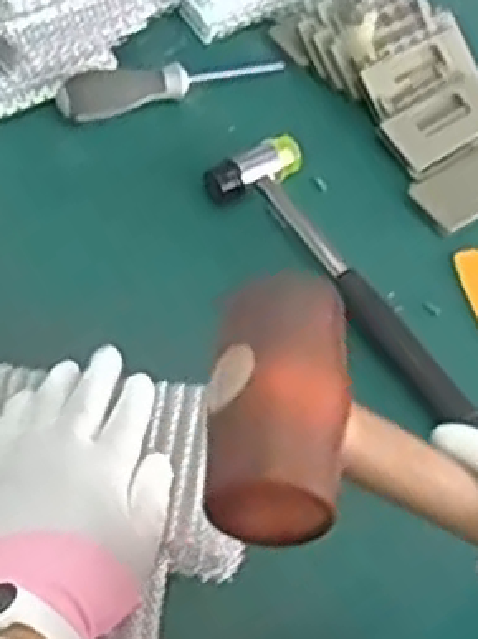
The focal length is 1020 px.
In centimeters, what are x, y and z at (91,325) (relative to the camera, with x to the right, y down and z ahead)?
(-9.4, 0.4, 65.4)

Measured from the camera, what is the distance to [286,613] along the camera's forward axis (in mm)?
559

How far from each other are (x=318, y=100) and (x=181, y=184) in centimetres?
12.1

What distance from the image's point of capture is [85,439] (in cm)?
51.3

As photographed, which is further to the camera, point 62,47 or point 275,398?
point 62,47

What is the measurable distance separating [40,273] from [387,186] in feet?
0.760

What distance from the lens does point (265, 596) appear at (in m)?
0.563

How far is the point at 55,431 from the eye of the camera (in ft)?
1.708

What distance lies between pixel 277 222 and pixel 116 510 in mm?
242

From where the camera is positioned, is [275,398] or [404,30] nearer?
[275,398]

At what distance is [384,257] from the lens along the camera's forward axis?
64.6 cm

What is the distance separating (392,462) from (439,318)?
0.245 meters

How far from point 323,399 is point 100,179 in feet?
1.165

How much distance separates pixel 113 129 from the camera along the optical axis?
0.695m

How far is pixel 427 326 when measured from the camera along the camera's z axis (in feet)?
2.027

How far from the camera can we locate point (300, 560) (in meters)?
0.567

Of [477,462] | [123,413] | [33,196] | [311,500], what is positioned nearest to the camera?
[311,500]

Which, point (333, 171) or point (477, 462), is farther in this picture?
point (333, 171)

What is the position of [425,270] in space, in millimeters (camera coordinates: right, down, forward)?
(114, -28, 647)

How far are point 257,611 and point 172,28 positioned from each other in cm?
42.5

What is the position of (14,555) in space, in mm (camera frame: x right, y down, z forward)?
(-106, 111, 465)

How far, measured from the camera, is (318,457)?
0.351m

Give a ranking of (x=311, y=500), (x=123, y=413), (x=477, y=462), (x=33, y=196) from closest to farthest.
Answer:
(x=311, y=500), (x=477, y=462), (x=123, y=413), (x=33, y=196)
